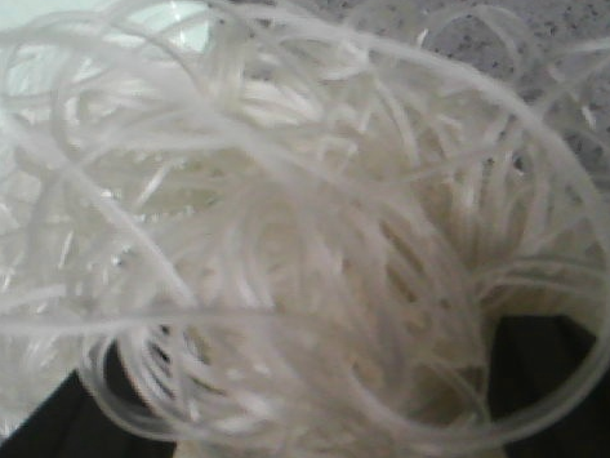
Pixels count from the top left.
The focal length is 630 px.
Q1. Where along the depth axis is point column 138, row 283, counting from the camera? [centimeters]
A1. 10.4 centimeters

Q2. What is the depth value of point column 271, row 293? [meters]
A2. 0.102 meters

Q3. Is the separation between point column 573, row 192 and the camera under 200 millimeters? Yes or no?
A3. Yes

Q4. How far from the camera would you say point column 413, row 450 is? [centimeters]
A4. 9.6 centimeters

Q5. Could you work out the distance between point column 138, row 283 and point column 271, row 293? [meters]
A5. 0.022 meters

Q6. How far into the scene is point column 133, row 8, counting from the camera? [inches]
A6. 8.3 inches

